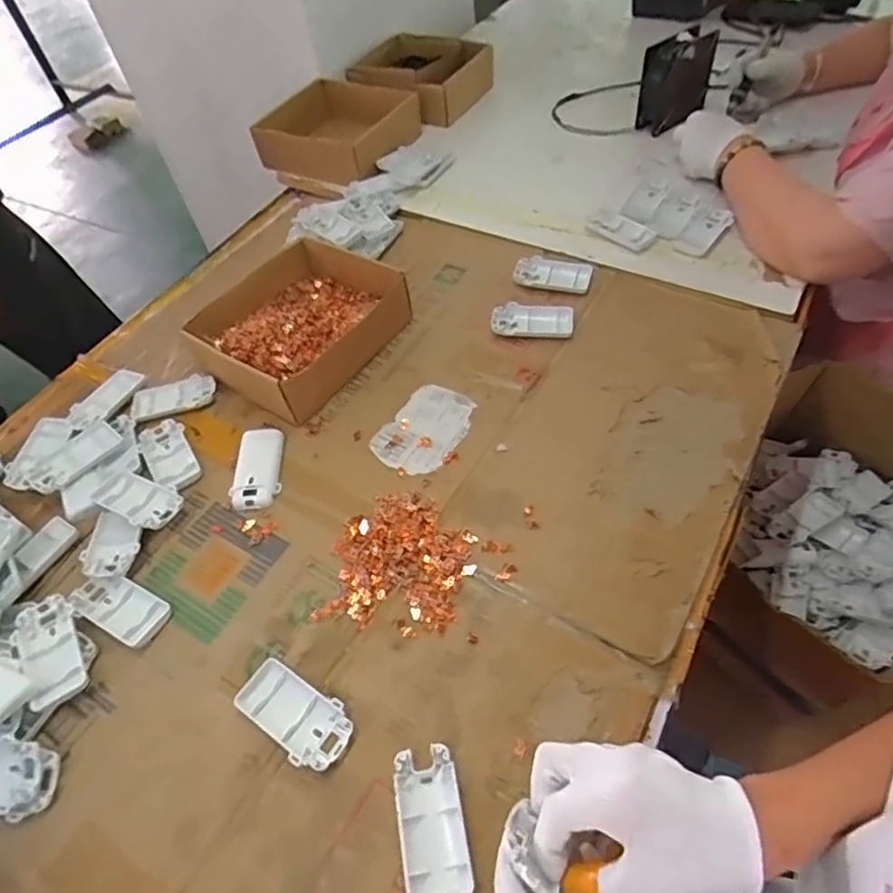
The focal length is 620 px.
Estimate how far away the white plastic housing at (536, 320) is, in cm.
73.8
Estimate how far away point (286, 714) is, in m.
0.491
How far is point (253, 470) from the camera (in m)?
0.637
